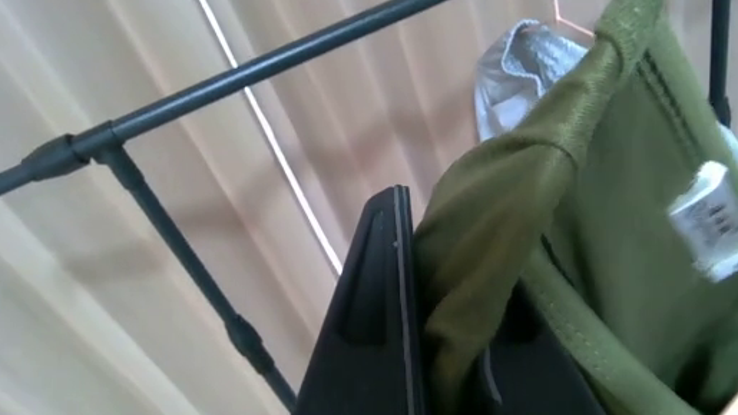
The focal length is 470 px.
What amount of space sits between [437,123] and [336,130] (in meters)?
0.174

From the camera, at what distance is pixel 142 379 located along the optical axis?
0.908 m

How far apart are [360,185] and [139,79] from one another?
0.363 metres

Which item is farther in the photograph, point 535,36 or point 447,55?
point 447,55

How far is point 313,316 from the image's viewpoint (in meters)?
0.917

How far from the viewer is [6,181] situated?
1.464 ft

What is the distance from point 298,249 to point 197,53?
1.183 ft

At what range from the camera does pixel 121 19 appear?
594mm

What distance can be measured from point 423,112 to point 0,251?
68.5 centimetres

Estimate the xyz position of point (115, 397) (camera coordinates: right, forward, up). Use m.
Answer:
(-0.495, 0.908, -0.372)

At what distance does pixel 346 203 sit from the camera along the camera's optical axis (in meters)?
0.814

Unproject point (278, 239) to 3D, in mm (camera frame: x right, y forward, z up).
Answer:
(-155, 814, -56)

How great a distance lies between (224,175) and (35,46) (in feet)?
0.914

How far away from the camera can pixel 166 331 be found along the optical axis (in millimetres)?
872

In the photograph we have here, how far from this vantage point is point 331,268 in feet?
2.868

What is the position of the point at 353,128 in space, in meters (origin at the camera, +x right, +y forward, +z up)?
(-0.024, 0.750, 0.127)

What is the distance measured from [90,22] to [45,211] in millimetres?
299

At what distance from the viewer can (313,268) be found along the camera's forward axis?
2.821 feet

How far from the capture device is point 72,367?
0.849 m

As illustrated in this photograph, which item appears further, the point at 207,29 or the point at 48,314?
the point at 48,314
